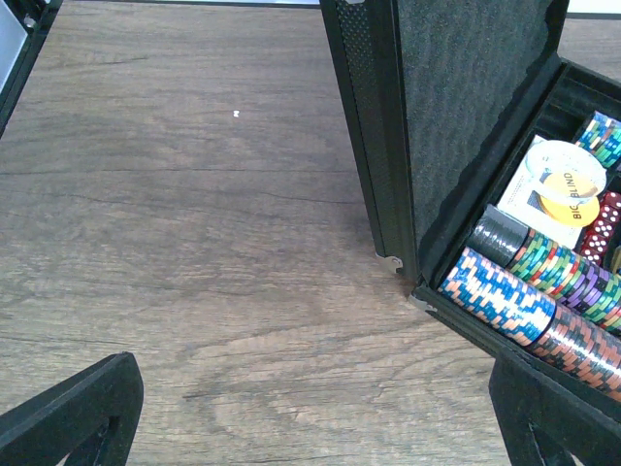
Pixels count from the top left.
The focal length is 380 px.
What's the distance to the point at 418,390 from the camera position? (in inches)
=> around 10.5 inches
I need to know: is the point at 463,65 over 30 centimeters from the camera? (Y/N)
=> N
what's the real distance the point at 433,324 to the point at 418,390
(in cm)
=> around 5.0 centimeters
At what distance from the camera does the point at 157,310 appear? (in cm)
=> around 28.6 centimeters
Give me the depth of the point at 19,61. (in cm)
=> around 41.7 centimeters
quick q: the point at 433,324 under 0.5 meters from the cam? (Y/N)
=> Y
